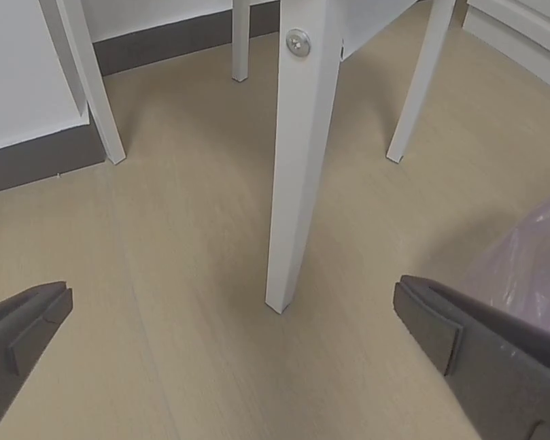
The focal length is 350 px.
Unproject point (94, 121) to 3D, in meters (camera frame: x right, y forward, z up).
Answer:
(-0.286, 0.498, 0.146)

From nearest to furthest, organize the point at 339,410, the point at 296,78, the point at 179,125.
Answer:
the point at 296,78
the point at 339,410
the point at 179,125

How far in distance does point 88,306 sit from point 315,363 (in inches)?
11.55

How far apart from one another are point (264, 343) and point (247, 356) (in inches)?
1.00

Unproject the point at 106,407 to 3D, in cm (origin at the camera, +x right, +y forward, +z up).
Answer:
(-18.4, 37.8, -22.9)

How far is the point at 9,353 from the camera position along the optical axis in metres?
0.068

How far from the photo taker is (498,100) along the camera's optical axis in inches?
28.44

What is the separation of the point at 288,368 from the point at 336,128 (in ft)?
1.396

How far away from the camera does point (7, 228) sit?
18.97 inches

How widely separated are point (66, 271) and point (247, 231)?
268 mm

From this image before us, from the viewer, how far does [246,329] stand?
1.459 feet

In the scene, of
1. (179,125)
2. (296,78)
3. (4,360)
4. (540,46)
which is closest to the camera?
(4,360)

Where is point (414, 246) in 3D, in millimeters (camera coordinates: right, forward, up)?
(203, 520, -45)

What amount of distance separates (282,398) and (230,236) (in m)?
0.226

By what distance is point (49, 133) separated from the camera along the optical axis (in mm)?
474

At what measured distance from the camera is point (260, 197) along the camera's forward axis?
554mm

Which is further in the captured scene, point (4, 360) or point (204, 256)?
point (204, 256)

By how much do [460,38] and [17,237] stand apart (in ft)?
3.863

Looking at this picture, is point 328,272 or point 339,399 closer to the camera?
point 339,399

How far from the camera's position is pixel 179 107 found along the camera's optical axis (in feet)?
2.181

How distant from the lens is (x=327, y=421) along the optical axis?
1.289ft

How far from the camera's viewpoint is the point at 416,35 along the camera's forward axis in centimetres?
87.7

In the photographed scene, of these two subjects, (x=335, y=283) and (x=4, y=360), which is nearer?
(x=4, y=360)
